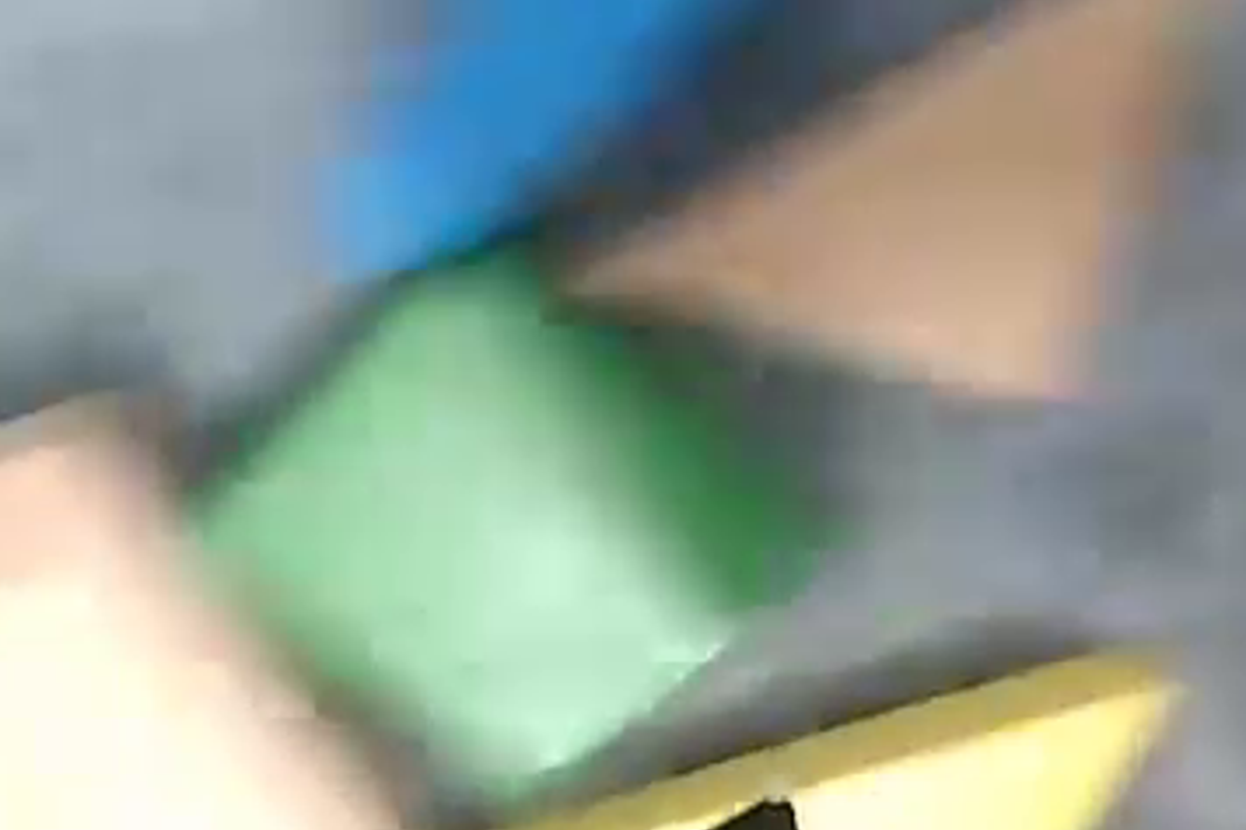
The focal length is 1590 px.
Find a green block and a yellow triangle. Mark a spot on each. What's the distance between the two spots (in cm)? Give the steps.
Green block: pixel (498, 534), depth ≈ 12.6 cm
Yellow triangle: pixel (950, 814), depth ≈ 14.3 cm
Offset in the image plane ≈ 4.4 cm
Depth offset = 14.3 - 12.6 = 1.7 cm
Distance = √(offset in the image plane² + depth offset²) = √(4.4² + 1.7²) = 4.7 cm
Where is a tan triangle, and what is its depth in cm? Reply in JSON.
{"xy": [932, 236], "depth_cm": 11.4}
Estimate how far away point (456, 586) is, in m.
0.129
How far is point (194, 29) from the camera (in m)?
0.115
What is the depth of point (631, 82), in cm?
11.1
